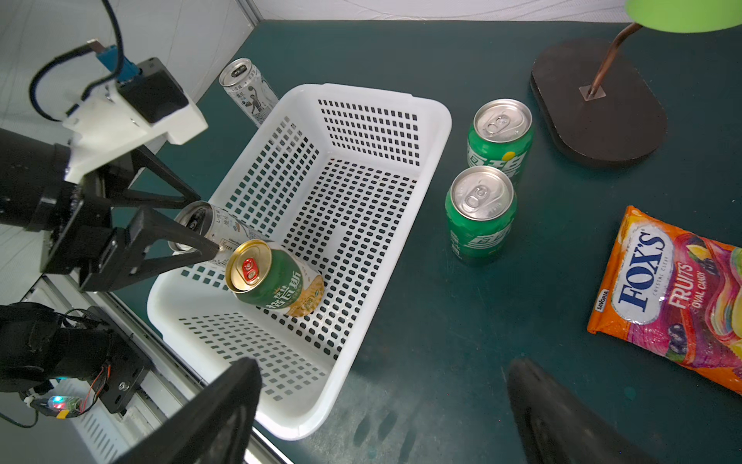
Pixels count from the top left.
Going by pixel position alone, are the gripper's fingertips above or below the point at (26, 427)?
The gripper's fingertips appear above the point at (26, 427) in the picture.
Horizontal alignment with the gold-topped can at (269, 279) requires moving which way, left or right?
From what I can see, left.
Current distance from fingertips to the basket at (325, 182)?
Estimated at 38 cm.
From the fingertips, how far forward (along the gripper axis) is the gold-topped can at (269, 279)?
About 15 cm.
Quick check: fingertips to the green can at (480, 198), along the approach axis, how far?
17 cm ahead.
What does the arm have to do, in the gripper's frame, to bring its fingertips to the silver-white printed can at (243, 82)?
The TCP reaches the silver-white printed can at (243, 82) after a tool-frame translation of 20 cm to the left, 9 cm up and 37 cm forward.
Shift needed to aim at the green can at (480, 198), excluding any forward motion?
The move is 10 cm to the right and 0 cm up.
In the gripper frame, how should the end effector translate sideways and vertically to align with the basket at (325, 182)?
To center the basket at (325, 182) on the tool axis, the gripper moves 9 cm to the left and 5 cm down.
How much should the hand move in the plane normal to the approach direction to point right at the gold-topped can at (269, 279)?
In the end effector's frame, pointing the fingers straight at the gold-topped can at (269, 279) calls for a shift of 11 cm to the left and 7 cm down.
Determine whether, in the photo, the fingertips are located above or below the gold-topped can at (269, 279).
The fingertips appear below the gold-topped can at (269, 279) in the photo.
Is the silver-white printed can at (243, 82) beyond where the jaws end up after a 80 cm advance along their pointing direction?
no
